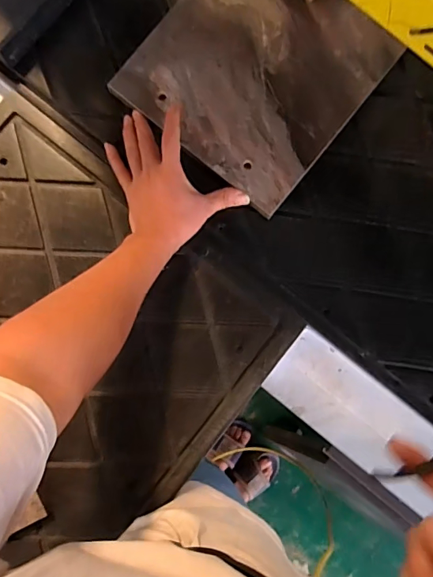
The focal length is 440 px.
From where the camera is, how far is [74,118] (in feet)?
1.970

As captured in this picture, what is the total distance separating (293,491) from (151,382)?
1051mm

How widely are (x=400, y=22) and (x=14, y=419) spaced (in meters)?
0.414

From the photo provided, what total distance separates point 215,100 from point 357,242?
0.262 m

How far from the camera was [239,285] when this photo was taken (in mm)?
583

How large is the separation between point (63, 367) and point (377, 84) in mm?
534

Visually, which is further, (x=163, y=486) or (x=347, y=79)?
(x=347, y=79)

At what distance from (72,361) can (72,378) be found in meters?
0.014

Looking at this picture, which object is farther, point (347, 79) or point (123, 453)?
point (347, 79)

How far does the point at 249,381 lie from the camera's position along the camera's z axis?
564mm

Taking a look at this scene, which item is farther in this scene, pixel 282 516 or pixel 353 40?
pixel 282 516

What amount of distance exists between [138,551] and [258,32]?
615mm

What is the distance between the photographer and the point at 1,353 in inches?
12.76

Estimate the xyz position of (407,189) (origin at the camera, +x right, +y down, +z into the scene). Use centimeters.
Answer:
(25.5, -12.9, 59.8)

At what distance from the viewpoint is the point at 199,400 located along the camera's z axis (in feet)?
1.808

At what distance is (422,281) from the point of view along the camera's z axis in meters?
0.590

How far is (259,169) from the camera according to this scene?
0.581 metres

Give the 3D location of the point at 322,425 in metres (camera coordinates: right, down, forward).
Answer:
(0.175, 0.228, 0.708)

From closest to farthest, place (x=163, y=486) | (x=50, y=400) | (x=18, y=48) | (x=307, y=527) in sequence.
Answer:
(x=50, y=400) → (x=163, y=486) → (x=18, y=48) → (x=307, y=527)

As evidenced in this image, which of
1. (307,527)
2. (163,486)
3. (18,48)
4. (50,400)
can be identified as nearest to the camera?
(50,400)

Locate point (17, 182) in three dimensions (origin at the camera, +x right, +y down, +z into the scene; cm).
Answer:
(-26.1, -13.7, 59.3)

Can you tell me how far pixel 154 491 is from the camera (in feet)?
1.748

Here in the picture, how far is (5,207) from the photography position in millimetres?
584
